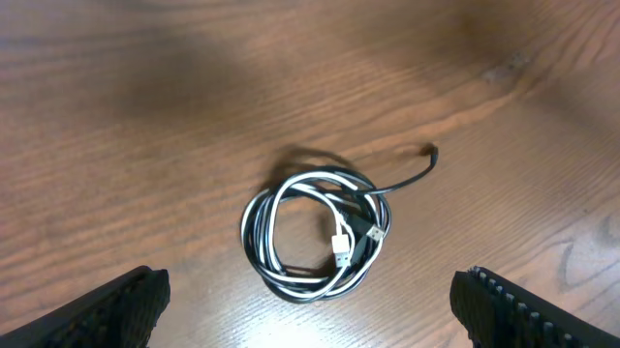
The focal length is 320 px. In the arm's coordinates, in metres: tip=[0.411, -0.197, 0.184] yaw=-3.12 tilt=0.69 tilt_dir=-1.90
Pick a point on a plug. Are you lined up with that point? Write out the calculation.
Plug: at (341, 246)
Spot straight below the gripper: (253, 251)
Offset right in the image ≈ 0.071 m
Offset up in the image ≈ 0.005 m
Image right, in the arm's axes = (cos(yaw), sin(yaw)) = (cos(-3.12), sin(-3.12)) = (-1.000, -0.022)
Image up, in the arm's axes = (-sin(yaw), cos(yaw)) = (0.022, -1.000)
Move = offset right * image right + offset up * image up = 0.071 * (-1.000, -0.022) + 0.005 * (0.022, -1.000) = (-0.071, -0.007) m
Goal = tip + move = (0.411, -0.197) + (-0.071, -0.007) = (0.340, -0.204) m
Distance to move = sqrt((-0.071)^2 + (-0.007)^2) = 0.071 m
Lined up (within 0.02 m)? 0.071 >= 0.02, so no
